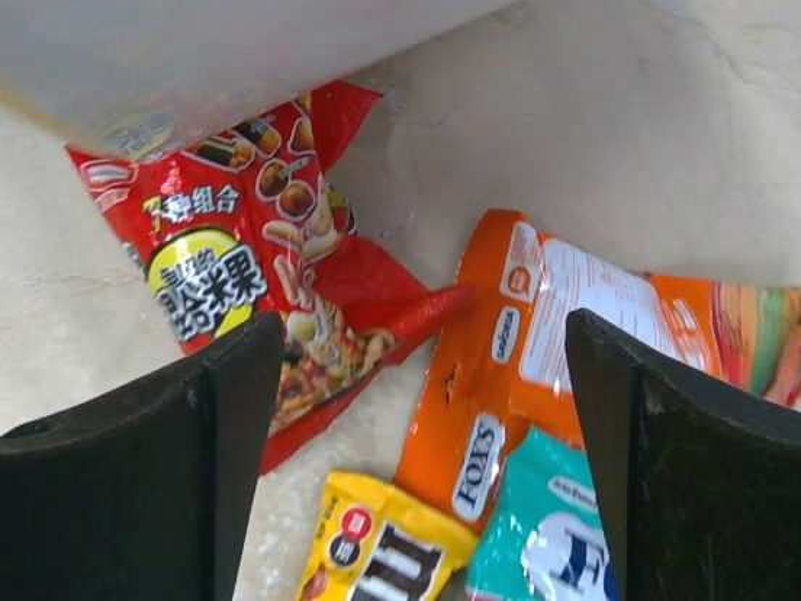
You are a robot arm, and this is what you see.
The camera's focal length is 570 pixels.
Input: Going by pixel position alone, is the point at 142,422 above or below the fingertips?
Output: below
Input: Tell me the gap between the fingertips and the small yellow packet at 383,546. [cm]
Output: 12.1 cm
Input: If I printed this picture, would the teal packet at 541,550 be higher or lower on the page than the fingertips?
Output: lower
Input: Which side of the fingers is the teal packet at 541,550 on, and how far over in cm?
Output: right: 4.4 cm
